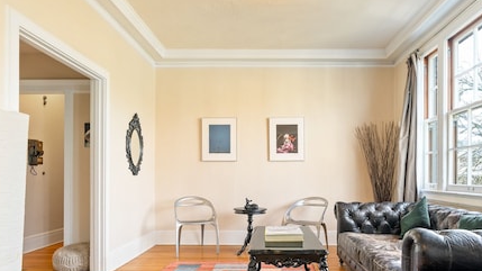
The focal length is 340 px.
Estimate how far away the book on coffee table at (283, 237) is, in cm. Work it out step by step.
Opposite edges: (264, 236), (303, 236)
Real size ≈ 29.9 cm
Size in the image = 303 − 264 = 39 px
Distance = focal length × real size ÷ size in the image = 340 × 29.9 ÷ 39 = 260.7 cm
